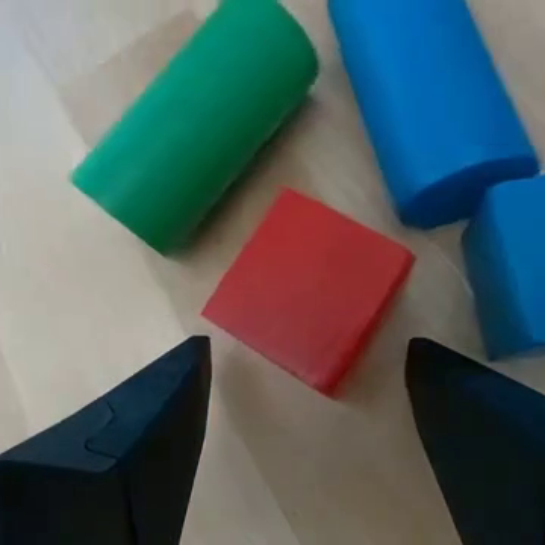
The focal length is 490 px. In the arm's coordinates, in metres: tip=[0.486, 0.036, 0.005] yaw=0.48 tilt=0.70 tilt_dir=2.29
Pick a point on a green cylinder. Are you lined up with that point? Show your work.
Green cylinder: at (156, 173)
Going straight down, the gripper lands at: (315, 362)
Offset right in the image ≈ -0.030 m
Offset up in the image ≈ 0.037 m
Image right, in the arm's axes = (cos(yaw), sin(yaw)) = (cos(0.48), sin(0.48)) = (0.887, 0.462)
Image up, in the arm's axes = (-sin(yaw), cos(yaw)) = (-0.462, 0.887)
Move = offset right × image right + offset up × image up = -0.030 × (0.887, 0.462) + 0.037 × (-0.462, 0.887) = (-0.044, 0.019) m
Goal = tip + move = (0.486, 0.036) + (-0.044, 0.019) = (0.442, 0.055) m
Distance to move = √((-0.044)² + 0.019²) = 0.048 m
Lined up (within 0.02 m)? 0.048 ≥ 0.02, so no
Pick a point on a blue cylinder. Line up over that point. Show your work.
Blue cylinder: at (445, 130)
Going straight down, the gripper lands at: (315, 362)
Offset right in the image ≈ 0.029 m
Offset up in the image ≈ 0.038 m
Image right, in the arm's axes = (cos(yaw), sin(yaw)) = (cos(0.48), sin(0.48)) = (0.887, 0.462)
Image up, in the arm's axes = (-sin(yaw), cos(yaw)) = (-0.462, 0.887)
Move = offset right × image right + offset up × image up = 0.029 × (0.887, 0.462) + 0.038 × (-0.462, 0.887) = (0.008, 0.047) m
Goal = tip + move = (0.486, 0.036) + (0.008, 0.047) = (0.494, 0.083) m
Distance to move = √(0.008² + 0.047²) = 0.048 m
Lined up before the move (within 0.02 m)? 0.048 ≥ 0.02, so no
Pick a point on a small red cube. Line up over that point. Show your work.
Small red cube: at (315, 277)
Going straight down, the gripper lands at: (315, 362)
Offset right in the image ≈ 0.003 m
Offset up in the image ≈ 0.011 m
Image right, in the arm's axes = (cos(yaw), sin(yaw)) = (cos(0.48), sin(0.48)) = (0.887, 0.462)
Image up, in the arm's axes = (-sin(yaw), cos(yaw)) = (-0.462, 0.887)
Move = offset right × image right + offset up × image up = 0.003 × (0.887, 0.462) + 0.011 × (-0.462, 0.887) = (-0.002, 0.011) m
Goal = tip + move = (0.486, 0.036) + (-0.002, 0.011) = (0.484, 0.047) m
Distance to move = √((-0.002)² + 0.011²) = 0.011 m
Lined up before the move (within 0.02 m)? 0.011 < 0.02, so yes
